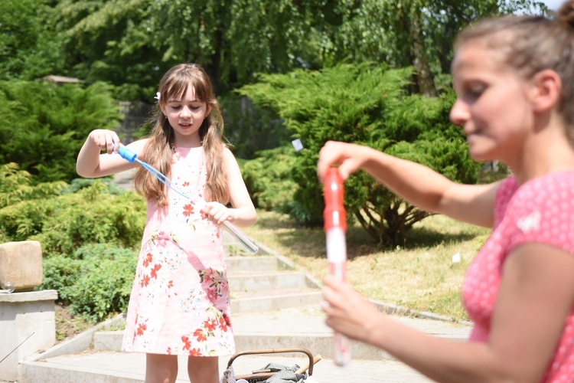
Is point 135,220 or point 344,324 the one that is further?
point 135,220

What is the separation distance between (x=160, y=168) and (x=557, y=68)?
2570mm

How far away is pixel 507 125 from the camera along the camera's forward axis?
114 cm

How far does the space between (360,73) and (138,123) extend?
14.0 meters

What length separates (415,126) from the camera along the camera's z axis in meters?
9.03

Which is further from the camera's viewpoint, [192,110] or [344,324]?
[192,110]

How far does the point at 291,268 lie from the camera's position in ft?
28.1

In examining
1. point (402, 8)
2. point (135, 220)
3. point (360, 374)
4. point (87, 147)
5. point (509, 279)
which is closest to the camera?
point (509, 279)

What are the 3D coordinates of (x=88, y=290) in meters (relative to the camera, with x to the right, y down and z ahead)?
(-1.74, 0.87, 6.06)

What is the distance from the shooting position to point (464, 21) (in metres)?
14.1

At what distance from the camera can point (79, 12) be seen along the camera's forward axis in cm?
2097

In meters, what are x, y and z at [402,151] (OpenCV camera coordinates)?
(1.45, -0.50, 8.69)

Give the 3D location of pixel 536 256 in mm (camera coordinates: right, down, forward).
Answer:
(368, 95, 1021)

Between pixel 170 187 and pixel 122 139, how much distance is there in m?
12.7

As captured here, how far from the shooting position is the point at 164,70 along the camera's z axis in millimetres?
23125

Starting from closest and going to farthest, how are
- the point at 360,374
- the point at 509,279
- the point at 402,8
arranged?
1. the point at 509,279
2. the point at 360,374
3. the point at 402,8

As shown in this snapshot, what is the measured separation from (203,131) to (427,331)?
2831 mm

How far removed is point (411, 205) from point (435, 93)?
651cm

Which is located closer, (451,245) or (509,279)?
(509,279)

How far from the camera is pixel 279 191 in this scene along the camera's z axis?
13.3 meters

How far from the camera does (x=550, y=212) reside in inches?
41.5

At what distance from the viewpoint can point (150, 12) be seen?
15.7 m

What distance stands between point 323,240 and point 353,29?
4685 mm
